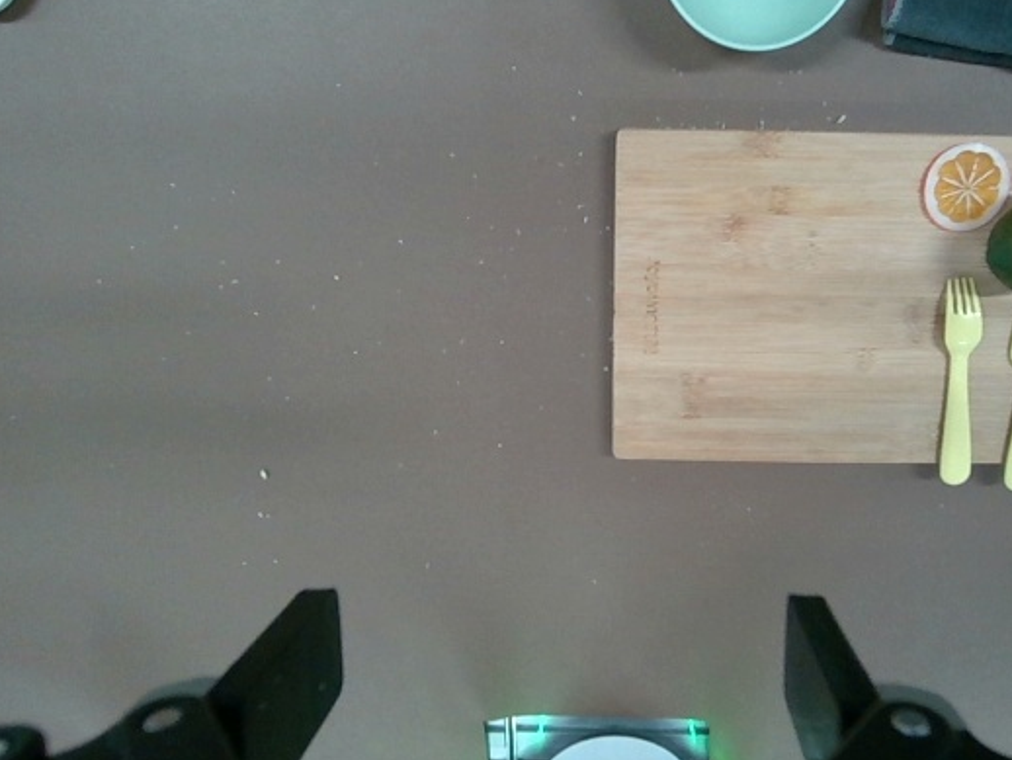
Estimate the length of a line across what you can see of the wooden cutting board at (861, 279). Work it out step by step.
Actual size ≈ 23.5 cm
Endpoints: (859, 462), (864, 136)
Size in the image = √((864 − 859)² + (462 − 136)²) = 326 px
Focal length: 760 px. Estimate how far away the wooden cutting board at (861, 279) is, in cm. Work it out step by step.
Distance from the camera = focal length × actual size ÷ size in the image = 760 × 23.5 ÷ 326 = 54.8 cm
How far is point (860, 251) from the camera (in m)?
0.513
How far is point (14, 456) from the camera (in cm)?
58.6
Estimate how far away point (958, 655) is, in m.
0.631
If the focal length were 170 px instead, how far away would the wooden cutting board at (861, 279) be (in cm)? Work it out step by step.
Distance from the camera = focal length × actual size ÷ size in the image = 170 × 23.5 ÷ 326 = 12.3 cm
